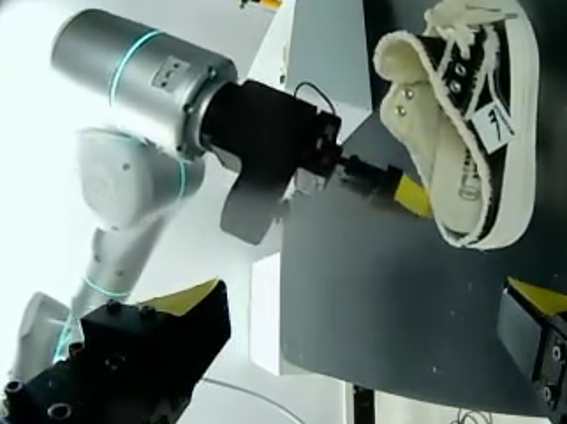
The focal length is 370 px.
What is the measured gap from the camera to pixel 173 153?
295mm

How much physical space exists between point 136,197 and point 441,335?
318 mm

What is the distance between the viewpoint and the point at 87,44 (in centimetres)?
27.6

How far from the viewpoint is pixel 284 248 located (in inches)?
33.41

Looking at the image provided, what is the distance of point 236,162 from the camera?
0.275 metres

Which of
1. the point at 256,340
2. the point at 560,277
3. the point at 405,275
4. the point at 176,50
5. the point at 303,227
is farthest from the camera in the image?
the point at 256,340

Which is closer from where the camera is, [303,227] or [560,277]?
[560,277]

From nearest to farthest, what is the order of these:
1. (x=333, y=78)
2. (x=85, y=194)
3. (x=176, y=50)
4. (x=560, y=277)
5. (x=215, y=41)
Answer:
(x=560, y=277), (x=176, y=50), (x=85, y=194), (x=333, y=78), (x=215, y=41)

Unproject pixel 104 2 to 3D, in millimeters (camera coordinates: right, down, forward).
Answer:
(-1051, -1061, 1638)

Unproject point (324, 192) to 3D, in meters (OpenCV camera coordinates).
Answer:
(0.073, -0.035, 0.661)

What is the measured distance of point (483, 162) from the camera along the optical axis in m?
0.239

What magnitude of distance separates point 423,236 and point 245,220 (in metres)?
0.208

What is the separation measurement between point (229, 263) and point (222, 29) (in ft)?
3.881

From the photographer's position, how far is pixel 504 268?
272 millimetres

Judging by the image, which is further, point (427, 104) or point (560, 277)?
point (427, 104)

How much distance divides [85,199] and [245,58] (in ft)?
5.500

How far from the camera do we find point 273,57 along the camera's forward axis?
2.635ft

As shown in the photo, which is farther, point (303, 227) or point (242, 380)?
point (242, 380)

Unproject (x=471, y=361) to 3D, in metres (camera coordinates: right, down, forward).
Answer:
(0.162, 0.145, 0.292)

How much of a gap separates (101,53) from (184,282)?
1.421 metres

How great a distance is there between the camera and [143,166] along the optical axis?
32.2cm

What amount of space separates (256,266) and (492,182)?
142.3cm

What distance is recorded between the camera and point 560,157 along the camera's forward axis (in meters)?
0.224
